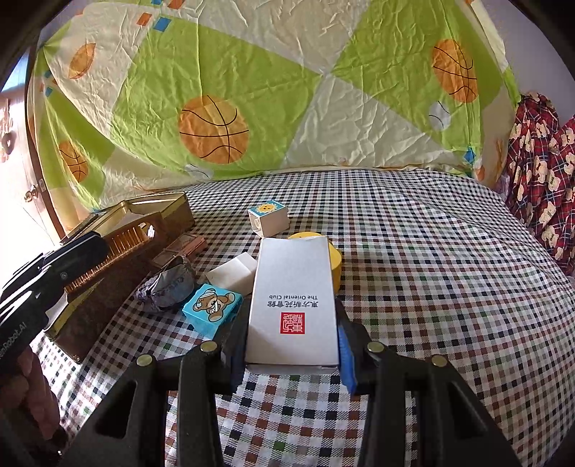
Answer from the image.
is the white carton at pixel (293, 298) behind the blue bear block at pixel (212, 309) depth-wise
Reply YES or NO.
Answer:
NO
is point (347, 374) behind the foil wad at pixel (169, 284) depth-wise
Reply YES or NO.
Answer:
NO
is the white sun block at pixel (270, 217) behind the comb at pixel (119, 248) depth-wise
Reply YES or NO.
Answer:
YES
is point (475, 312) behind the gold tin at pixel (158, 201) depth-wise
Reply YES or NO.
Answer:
NO
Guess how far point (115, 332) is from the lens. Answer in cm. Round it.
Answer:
About 16 cm.
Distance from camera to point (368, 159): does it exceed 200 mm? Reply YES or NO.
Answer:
YES
